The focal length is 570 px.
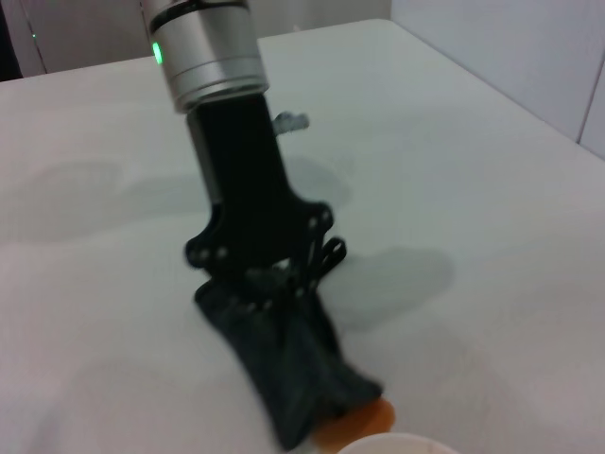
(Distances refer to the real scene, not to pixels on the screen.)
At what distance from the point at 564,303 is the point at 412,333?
11.3 centimetres

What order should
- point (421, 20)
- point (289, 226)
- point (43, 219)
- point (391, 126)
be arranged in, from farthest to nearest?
point (421, 20) > point (391, 126) > point (43, 219) > point (289, 226)

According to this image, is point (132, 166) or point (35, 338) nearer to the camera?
point (35, 338)

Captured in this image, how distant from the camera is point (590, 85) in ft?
1.732

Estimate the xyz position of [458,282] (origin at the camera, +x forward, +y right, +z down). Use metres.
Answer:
(0.425, 0.111, 0.040)

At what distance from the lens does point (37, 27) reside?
177.2 centimetres

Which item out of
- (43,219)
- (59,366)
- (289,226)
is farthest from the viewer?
(43,219)

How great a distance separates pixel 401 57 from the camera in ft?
2.377

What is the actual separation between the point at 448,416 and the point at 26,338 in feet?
0.922

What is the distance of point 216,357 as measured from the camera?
1.239 feet

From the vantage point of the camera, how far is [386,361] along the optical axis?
1.222 feet

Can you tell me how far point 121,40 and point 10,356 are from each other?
5.336 feet

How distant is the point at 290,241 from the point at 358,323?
0.108 metres

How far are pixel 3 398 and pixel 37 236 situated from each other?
15.6 centimetres

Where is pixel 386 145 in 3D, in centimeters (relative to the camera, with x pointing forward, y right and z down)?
(57.1, 7.7, -8.3)

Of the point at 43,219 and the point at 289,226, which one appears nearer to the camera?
the point at 289,226

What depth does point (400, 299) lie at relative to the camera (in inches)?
16.27

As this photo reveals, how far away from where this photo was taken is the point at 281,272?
0.321m

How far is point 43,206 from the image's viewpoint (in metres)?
0.503

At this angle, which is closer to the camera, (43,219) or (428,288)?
(428,288)

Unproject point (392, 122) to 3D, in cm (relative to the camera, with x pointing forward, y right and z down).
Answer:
(60.5, 8.8, -11.2)

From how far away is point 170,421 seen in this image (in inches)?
13.51

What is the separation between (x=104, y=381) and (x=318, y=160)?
0.284 meters
